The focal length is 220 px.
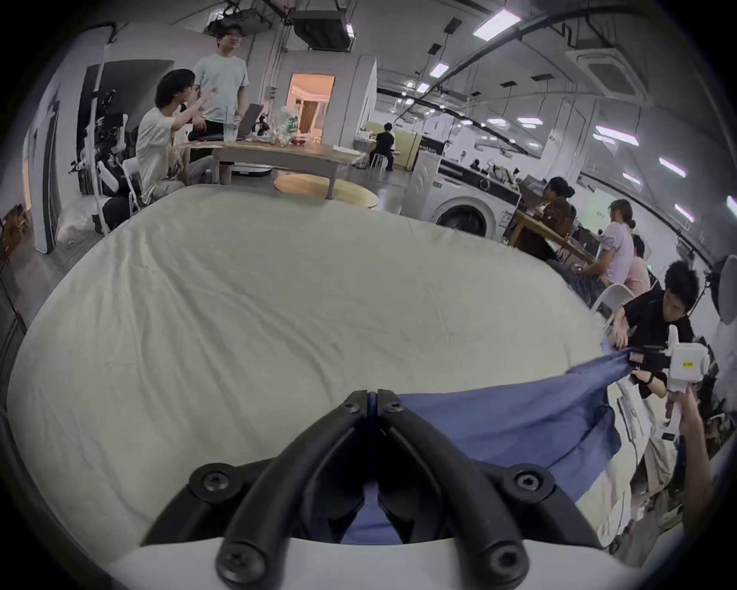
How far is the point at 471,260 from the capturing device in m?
0.686

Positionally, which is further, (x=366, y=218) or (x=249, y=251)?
(x=366, y=218)

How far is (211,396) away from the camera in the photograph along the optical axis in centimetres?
19.5

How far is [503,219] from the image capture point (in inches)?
45.72

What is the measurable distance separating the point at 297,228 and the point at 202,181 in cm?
114.6

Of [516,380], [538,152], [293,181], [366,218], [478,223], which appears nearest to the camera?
[516,380]

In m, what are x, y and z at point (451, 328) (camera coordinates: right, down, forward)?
(0.157, 0.062, 0.394)

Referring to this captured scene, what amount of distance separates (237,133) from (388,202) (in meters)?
2.806

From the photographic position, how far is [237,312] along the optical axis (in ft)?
0.973

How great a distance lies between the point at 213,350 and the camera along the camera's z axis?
0.784 ft

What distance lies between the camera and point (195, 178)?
1029 mm

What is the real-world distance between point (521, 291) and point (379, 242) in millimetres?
493

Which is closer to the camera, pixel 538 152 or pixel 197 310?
pixel 197 310

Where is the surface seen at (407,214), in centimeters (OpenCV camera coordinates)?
(26.2, -55.1, 139.8)

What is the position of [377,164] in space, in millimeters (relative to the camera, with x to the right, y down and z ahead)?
(233, -3486, 5134)

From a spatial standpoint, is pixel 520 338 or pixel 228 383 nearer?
pixel 228 383

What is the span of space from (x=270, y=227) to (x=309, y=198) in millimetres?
322

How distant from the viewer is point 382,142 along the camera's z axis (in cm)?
461.5

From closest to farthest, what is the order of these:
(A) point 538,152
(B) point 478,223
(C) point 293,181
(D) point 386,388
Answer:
1. (D) point 386,388
2. (B) point 478,223
3. (C) point 293,181
4. (A) point 538,152

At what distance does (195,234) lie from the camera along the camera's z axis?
1.363ft

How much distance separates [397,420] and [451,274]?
539mm

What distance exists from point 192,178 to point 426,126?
23.732ft

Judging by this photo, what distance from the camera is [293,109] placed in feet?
2.214
